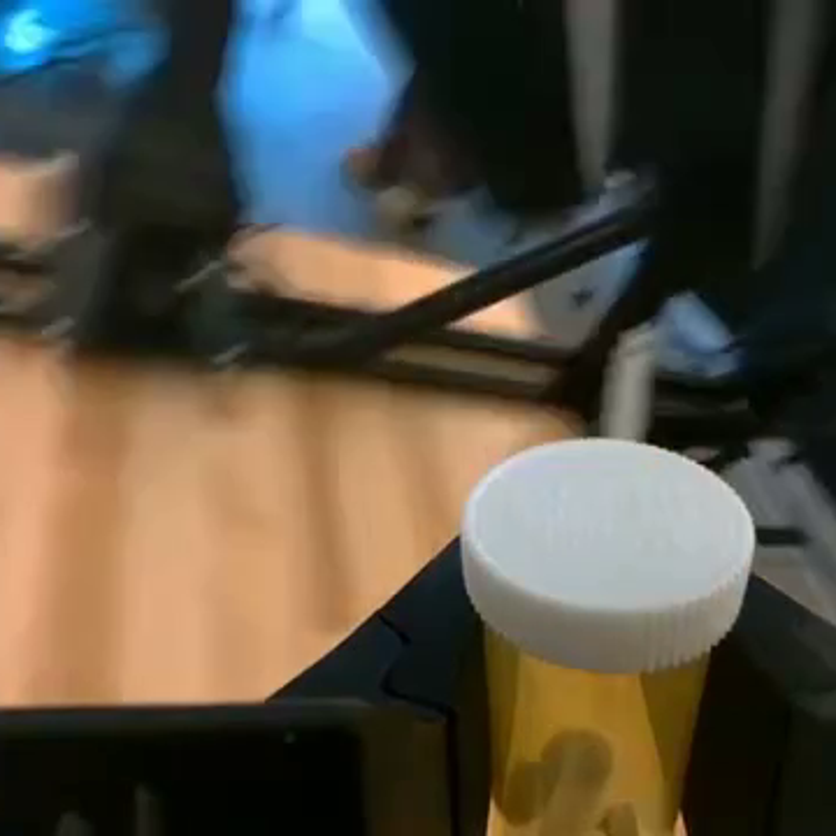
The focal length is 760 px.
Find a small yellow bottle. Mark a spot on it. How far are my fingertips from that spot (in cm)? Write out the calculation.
Where the fingertips would meet: pixel (565, 557), depth: about 11.0 cm
Small yellow bottle: pixel (609, 535), depth: about 6.8 cm
Ahead = object depth - fingertip depth = 6.8 - 11.0 = -4.2 cm
Right of the fingertips: about 0.0 cm
Down from the fingertips: about -0.9 cm
Total distance = sqrt(ahead^2 + right^2 + down^2) = sqrt((-4.2)^2 + 0.0^2 + (-0.9)^2) = 4.3 cm
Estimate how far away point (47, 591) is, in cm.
38.6
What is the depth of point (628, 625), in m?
0.062
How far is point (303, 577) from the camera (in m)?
0.456
